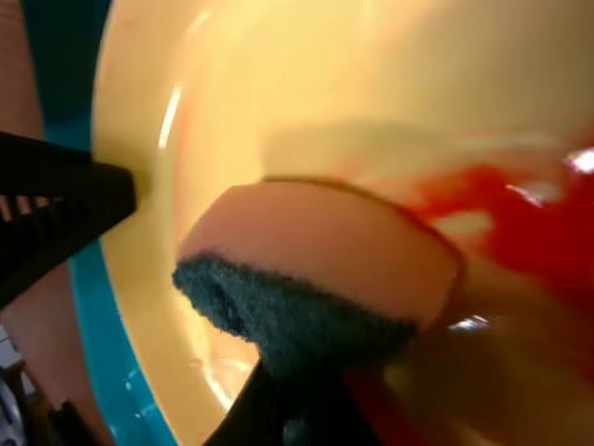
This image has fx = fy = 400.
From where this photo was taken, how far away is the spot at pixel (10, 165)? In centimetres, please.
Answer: roughly 10.2 centimetres
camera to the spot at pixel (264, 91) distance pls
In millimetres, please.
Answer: roughly 97 millimetres
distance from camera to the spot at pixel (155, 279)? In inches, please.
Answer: roughly 6.2 inches
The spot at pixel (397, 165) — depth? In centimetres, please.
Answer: roughly 8.1 centimetres
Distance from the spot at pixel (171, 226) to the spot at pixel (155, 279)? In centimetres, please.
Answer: roughly 2.7 centimetres
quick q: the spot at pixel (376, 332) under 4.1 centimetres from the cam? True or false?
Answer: false
